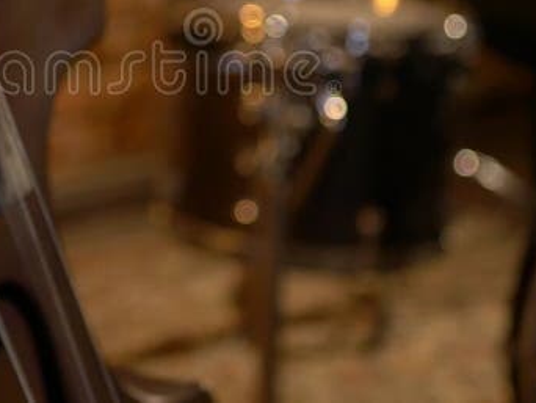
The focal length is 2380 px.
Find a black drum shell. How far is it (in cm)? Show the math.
Location: (351, 171)
Edge pixels: (173, 187), (449, 143)
Apparent size = sqrt((449 - 173)**2 + (187 - 143)**2) = 279 px
Real size ~ 40.0 cm
Depth = focal length * real size / apparent size = 2380 * 40.0 / 279 = 341.2 cm
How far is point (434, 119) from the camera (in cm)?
339.7
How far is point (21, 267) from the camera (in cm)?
208.7
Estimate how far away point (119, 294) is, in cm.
388.3
